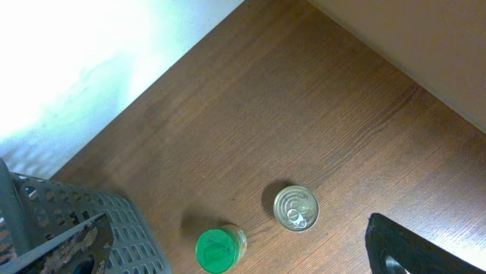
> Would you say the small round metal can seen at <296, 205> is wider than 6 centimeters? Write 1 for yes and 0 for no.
1
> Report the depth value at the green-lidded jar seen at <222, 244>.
37.9 centimeters
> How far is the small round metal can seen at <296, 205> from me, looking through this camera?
41.7 centimeters
